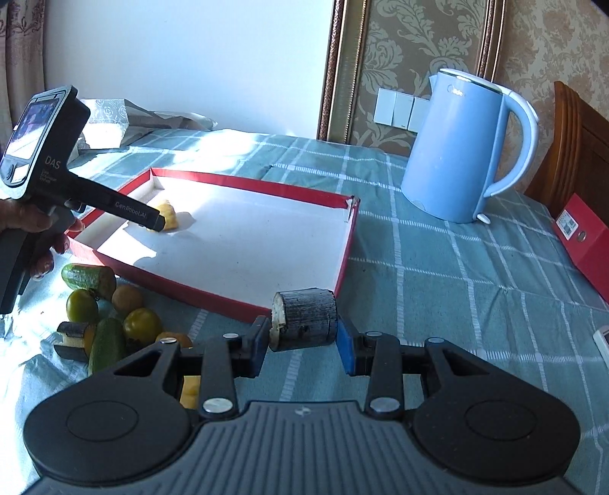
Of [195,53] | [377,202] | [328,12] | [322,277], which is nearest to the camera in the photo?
[322,277]

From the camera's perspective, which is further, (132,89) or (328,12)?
(132,89)

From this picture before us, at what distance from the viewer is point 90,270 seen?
0.726 ft

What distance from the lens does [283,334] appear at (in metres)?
0.131

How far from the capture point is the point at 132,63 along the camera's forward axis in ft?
2.109

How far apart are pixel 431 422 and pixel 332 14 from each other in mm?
709

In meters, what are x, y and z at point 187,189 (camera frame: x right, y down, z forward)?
(-0.168, -0.095, 0.389)

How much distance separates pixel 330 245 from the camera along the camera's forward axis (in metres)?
0.325

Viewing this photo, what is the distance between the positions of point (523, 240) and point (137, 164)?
28.85 inches

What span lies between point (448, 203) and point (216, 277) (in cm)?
35.0

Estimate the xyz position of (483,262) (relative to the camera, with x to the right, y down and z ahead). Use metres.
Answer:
(0.250, 0.012, 0.336)

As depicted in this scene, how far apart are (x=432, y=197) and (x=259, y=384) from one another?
36.6 cm

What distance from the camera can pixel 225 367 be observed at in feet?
0.242

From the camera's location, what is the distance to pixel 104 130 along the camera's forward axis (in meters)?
0.505

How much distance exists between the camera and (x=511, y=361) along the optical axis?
21.7 centimetres

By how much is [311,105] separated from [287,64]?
12.9cm

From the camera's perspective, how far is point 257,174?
0.455 m

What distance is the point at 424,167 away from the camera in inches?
15.95

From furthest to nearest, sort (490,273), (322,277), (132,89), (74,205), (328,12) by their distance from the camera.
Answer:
(132,89), (328,12), (490,273), (322,277), (74,205)

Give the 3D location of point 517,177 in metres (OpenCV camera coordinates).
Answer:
(0.313, -0.111, 0.318)

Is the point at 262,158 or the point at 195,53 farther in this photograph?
the point at 195,53

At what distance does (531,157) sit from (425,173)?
6.94 inches
